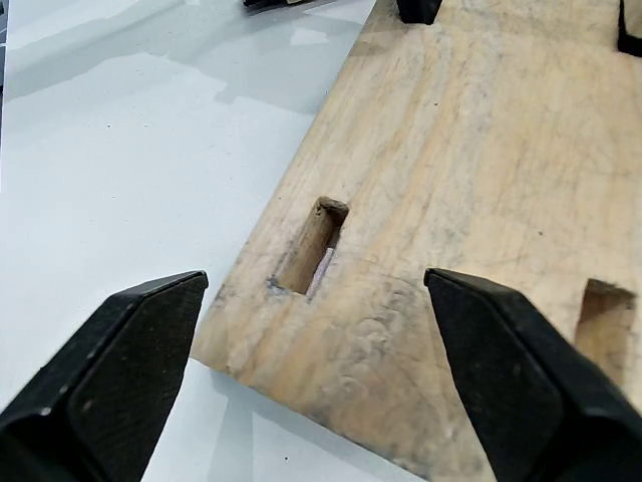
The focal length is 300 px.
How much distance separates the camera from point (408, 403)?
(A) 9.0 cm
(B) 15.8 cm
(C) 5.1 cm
(A) 9.0 cm
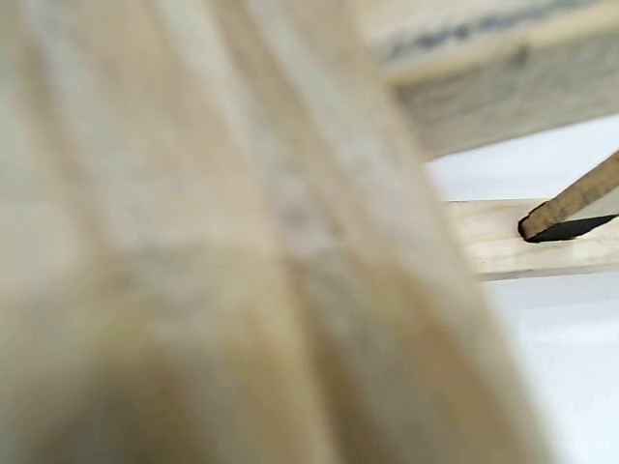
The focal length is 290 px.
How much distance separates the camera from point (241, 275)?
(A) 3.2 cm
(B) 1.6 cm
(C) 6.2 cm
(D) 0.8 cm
(C) 6.2 cm
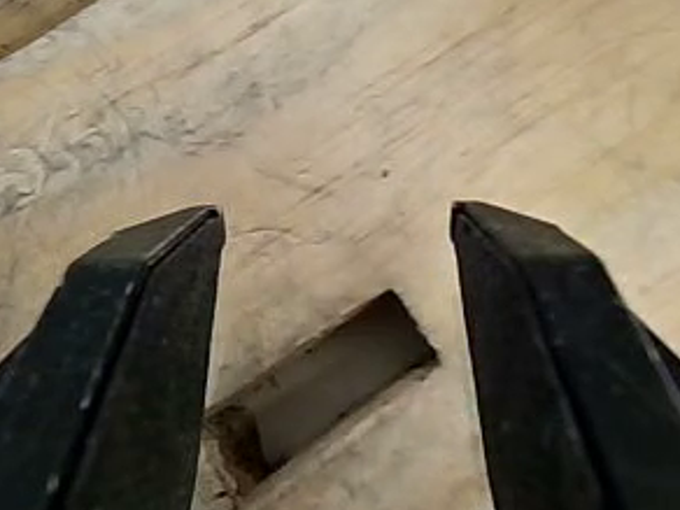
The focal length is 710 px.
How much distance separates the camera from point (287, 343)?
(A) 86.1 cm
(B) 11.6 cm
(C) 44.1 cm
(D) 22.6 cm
(B) 11.6 cm
